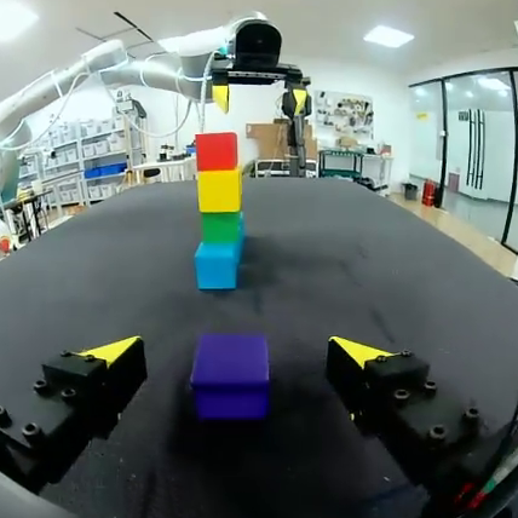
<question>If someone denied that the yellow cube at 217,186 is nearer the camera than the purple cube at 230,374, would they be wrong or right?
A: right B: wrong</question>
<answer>A: right</answer>
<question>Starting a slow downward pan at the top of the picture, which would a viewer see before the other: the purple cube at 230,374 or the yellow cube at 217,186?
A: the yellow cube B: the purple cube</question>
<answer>A: the yellow cube</answer>
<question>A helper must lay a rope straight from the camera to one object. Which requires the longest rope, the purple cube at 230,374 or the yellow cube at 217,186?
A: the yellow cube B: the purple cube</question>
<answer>A: the yellow cube</answer>
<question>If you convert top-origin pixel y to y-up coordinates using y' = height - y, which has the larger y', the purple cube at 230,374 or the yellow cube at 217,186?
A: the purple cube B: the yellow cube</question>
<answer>B: the yellow cube</answer>
